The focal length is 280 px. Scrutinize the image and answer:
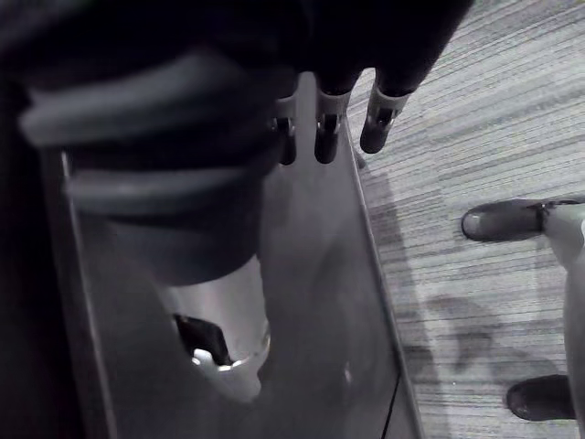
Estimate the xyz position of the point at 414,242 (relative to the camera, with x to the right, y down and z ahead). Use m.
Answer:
(0.288, 0.031, 0.607)

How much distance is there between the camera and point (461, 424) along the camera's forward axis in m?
0.562

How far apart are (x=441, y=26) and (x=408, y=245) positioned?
23.92 inches

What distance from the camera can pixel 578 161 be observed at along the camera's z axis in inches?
18.33

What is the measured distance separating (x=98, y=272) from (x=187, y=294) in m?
0.034

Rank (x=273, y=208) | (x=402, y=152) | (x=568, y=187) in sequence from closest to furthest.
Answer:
1. (x=273, y=208)
2. (x=568, y=187)
3. (x=402, y=152)

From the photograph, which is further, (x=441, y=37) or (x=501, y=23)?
(x=501, y=23)

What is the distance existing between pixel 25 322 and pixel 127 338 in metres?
0.027

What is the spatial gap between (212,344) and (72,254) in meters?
0.046

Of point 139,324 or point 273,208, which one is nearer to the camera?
point 139,324

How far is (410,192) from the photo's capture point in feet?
2.000

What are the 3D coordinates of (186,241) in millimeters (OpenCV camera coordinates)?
(-21, 3, 60)

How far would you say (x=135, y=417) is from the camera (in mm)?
82

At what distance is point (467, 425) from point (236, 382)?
0.702 m

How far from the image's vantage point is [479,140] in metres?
0.541

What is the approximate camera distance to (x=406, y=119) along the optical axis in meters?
0.613

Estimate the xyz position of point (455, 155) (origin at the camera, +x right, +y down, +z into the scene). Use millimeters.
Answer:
(352, -150, 564)

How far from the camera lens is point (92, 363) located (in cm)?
7.5

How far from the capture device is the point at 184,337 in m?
0.078

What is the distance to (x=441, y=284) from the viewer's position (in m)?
0.580

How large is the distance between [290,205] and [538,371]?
2.036 ft

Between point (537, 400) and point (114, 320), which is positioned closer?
point (114, 320)

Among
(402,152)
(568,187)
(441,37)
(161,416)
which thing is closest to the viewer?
(441,37)
